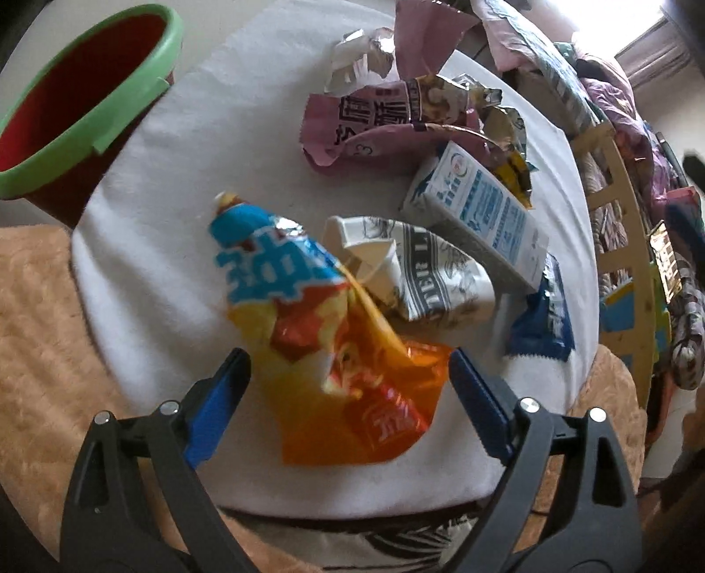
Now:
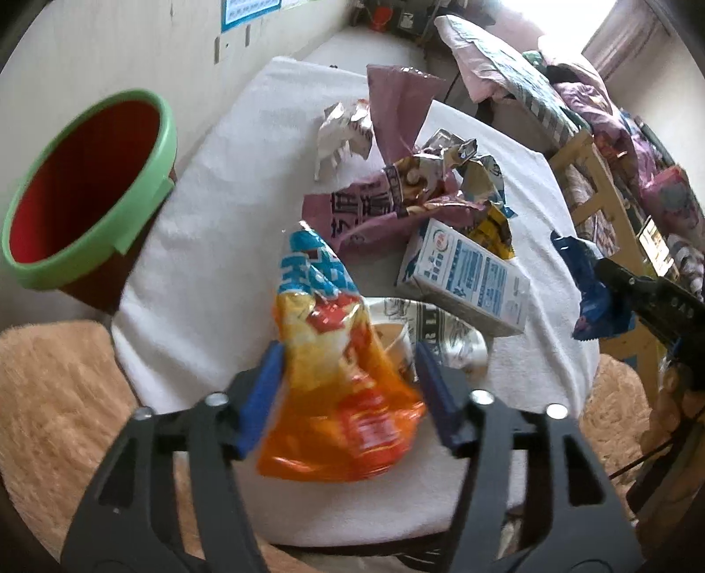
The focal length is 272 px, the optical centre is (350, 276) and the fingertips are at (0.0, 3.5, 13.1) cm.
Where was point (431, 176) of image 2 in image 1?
[454, 102]
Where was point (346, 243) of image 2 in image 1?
[350, 153]
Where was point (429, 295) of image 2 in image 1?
[439, 223]
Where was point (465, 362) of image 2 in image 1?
[467, 295]
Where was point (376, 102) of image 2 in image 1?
[401, 27]
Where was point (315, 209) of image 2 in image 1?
[320, 111]
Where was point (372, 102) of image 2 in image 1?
[397, 27]
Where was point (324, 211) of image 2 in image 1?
[330, 115]
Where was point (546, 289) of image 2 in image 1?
[559, 257]
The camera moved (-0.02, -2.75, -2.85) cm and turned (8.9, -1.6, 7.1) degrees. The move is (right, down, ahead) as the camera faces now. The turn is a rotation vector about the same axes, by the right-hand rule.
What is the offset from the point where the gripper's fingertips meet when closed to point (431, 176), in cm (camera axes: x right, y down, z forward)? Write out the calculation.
In image 1: (454, 102)
Lens distortion: too large to triangulate
Estimated depth ≈ 19.9 cm
Right of the camera ≈ 6.4 cm
Down from the camera ≈ -8.0 cm
Offset = (right, down, depth) - fingertips = (6.4, -8.0, 19.9) - (0.0, 3.5, 13.1) = (6.4, -11.5, 6.8) cm
Would closing now pinch that exact spot? no
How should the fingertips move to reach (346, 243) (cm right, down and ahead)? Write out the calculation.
In image 1: (350, 153)
Lens distortion: too large to triangulate
Estimated depth ≈ 17.7 cm
Right of the camera = (x - centre x) × depth / focal length = (346 - 350) × 17.7 / 272 = -0.3 cm
Down from the camera = (y - centre y) × depth / focal length = (243 - 276) × 17.7 / 272 = -2.1 cm
Offset = (right, down, depth) - fingertips = (-0.3, -2.1, 17.7) - (0.0, 3.5, 13.1) = (-0.3, -5.6, 4.6) cm
Would closing now pinch that exact spot? no
